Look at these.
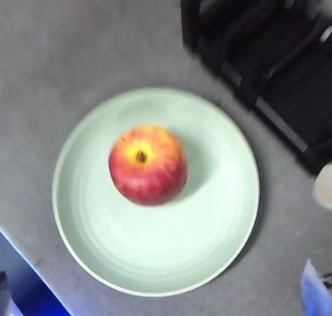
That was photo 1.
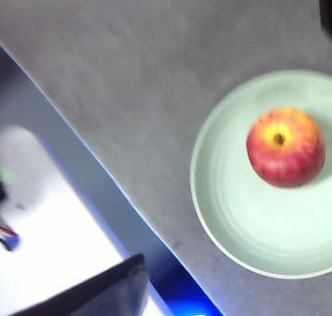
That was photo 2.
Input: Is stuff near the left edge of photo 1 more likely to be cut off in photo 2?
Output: no
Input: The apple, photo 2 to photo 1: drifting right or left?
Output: left
